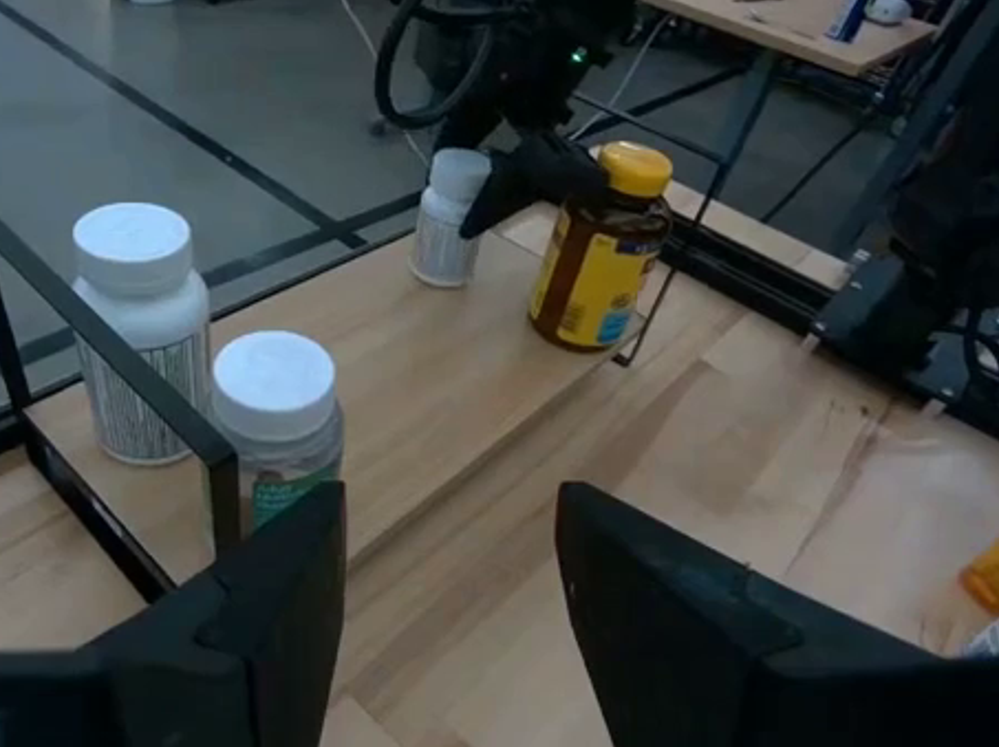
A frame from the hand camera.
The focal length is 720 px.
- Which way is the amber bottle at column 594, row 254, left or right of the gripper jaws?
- right
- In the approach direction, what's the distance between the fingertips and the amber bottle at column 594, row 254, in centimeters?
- 37 centimeters
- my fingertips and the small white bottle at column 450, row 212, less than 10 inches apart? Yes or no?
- no
